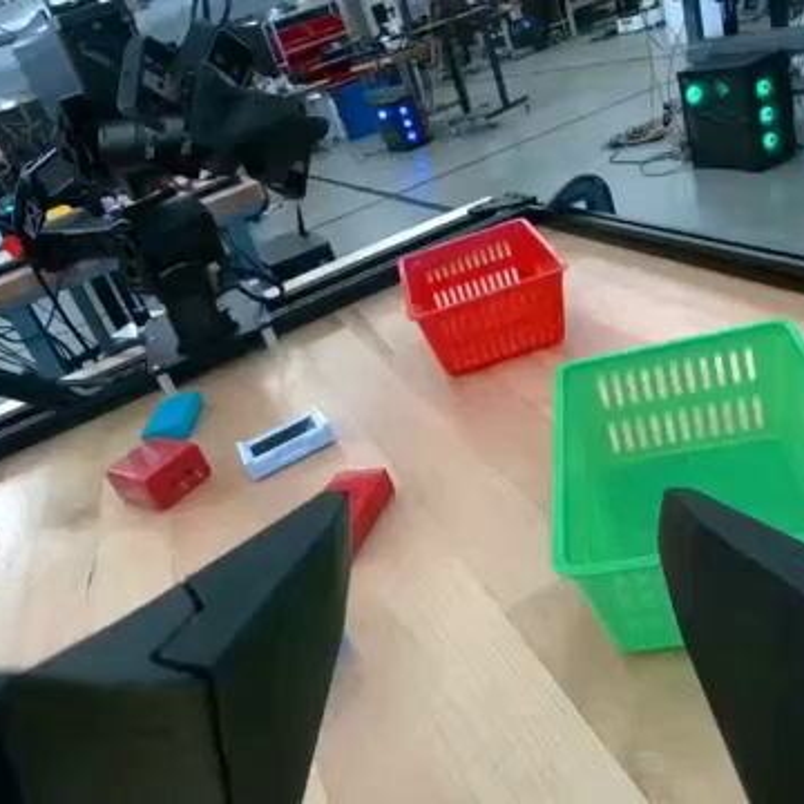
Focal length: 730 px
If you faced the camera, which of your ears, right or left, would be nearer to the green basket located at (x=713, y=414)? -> left
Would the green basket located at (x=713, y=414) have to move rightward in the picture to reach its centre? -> no
